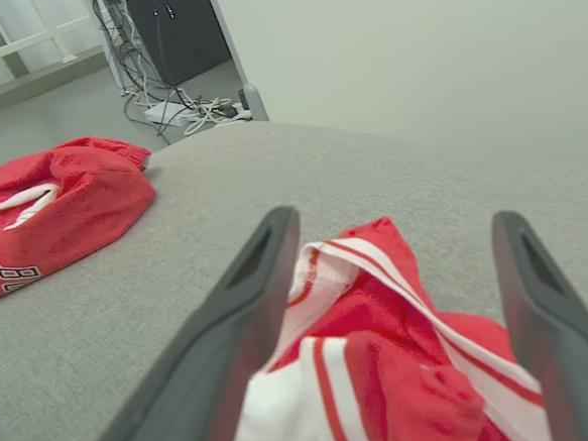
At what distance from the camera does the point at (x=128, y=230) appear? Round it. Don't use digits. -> forty-three centimetres
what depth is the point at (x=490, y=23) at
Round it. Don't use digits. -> fifty-nine centimetres
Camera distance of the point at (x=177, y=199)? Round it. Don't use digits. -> forty-six centimetres
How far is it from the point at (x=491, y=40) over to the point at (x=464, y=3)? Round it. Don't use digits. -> six centimetres
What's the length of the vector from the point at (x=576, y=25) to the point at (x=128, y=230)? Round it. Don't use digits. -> fifty-one centimetres
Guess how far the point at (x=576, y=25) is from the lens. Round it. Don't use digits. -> fifty centimetres
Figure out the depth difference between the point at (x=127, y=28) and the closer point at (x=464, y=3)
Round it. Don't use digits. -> one hundred thirty-three centimetres
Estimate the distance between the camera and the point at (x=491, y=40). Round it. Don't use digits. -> sixty centimetres
